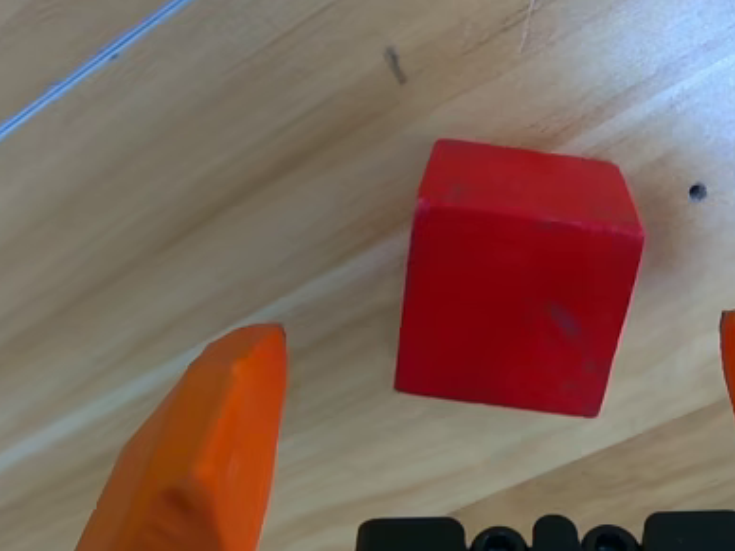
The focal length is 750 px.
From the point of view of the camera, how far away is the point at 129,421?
8.24 inches

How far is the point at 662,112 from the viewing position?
15.1 cm

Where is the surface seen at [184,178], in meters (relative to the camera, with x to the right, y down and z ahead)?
(-0.041, -0.022, 0.175)

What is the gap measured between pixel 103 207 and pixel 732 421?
16.3 centimetres

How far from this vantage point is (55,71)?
6.66 inches

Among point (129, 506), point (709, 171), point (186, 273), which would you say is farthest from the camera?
point (186, 273)

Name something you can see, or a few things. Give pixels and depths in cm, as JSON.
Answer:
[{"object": "red cube", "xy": [516, 277], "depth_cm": 12.8}]

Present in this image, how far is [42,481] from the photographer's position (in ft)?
0.74

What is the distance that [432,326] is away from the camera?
0.13m

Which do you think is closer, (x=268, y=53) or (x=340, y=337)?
(x=268, y=53)

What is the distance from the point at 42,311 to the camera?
0.20 meters

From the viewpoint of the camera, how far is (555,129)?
156 millimetres

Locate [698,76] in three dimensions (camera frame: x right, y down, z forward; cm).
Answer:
(6.7, -4.1, 14.6)

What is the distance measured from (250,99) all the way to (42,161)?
0.171 ft

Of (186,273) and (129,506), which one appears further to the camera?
(186,273)

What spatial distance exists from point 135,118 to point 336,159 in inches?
1.76

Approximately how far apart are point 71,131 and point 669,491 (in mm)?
173

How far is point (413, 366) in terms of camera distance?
13.9cm
